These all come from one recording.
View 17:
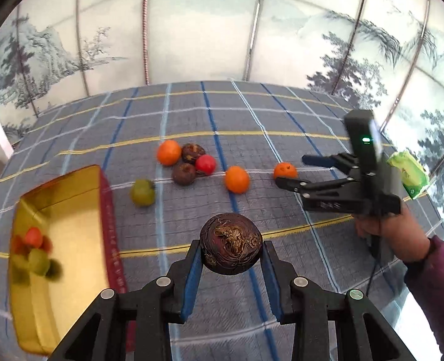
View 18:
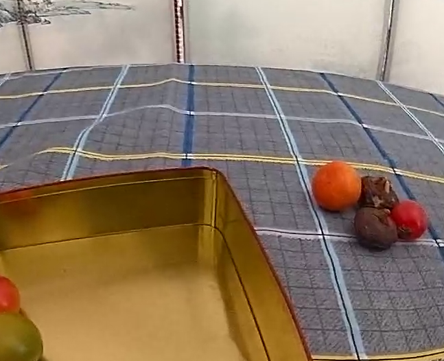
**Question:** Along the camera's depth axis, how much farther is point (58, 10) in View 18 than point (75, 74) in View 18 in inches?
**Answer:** 15.0 in

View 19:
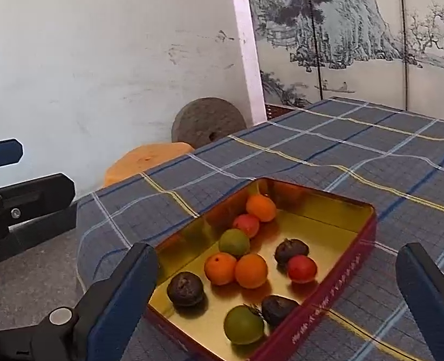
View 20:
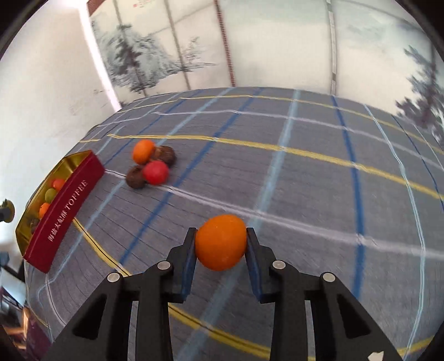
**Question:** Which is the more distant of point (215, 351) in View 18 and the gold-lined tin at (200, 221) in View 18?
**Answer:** the gold-lined tin at (200, 221) in View 18

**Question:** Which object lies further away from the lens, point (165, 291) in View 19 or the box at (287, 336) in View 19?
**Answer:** point (165, 291) in View 19

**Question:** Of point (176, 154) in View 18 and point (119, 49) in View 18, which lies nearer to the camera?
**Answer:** point (176, 154) in View 18

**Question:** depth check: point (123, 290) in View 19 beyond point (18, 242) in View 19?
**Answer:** no

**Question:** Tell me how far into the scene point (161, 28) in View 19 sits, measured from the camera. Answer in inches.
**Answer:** 65.0 in

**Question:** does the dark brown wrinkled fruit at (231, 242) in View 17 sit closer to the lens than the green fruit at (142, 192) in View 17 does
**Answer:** yes

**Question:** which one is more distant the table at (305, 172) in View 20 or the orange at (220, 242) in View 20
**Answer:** the table

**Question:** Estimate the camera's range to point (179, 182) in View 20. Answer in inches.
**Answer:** 8.1 in

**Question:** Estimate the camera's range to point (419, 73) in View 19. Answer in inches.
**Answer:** 40.4 in

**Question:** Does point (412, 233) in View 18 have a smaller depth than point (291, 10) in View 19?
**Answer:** yes

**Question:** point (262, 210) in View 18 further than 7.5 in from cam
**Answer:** yes

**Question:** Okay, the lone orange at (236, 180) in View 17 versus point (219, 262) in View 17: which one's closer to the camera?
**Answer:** point (219, 262) in View 17

